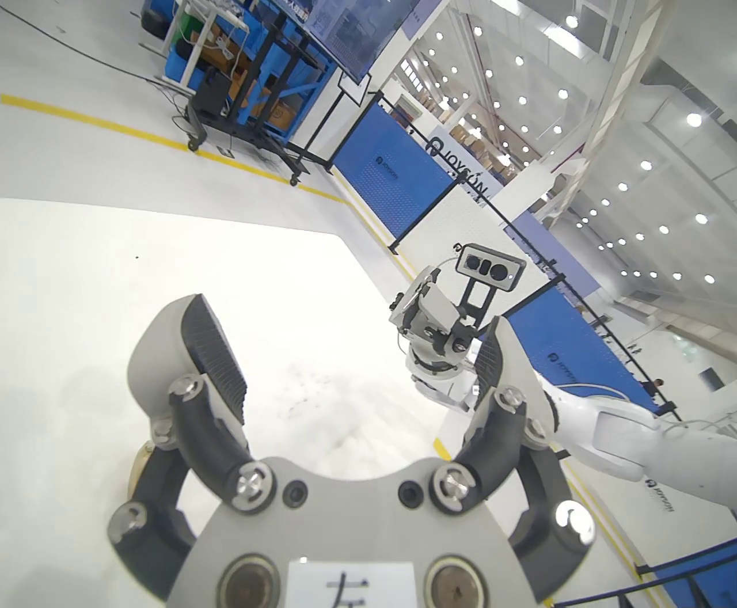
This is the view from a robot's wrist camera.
> Depth of point [516, 296] from the viewer? Measure in m. Round it.
2.9 meters
> Straight-line distance, point [561, 122] to point [616, 342]? Measure in m. Round it.
4.2 meters
> How far away does point [203, 270] sit from the point where this was shot? Measure in m. Round it.
0.4 meters
> Tell which is farther away: point [132, 56] or point [440, 337].
Point [132, 56]
> Need depth of point [616, 342] from the camera. Measure in m. Round it.
2.5 meters
> How far off is point [516, 296] from point [440, 337]? Measure in m. Round it.
3.1 meters
> Can you tell how far point [594, 86] is from the camera? Measure in m. Round it.
3.3 meters
> In the actual world, point [203, 270] is how far from point [132, 56]? Measure in m. Round it.
3.2 meters
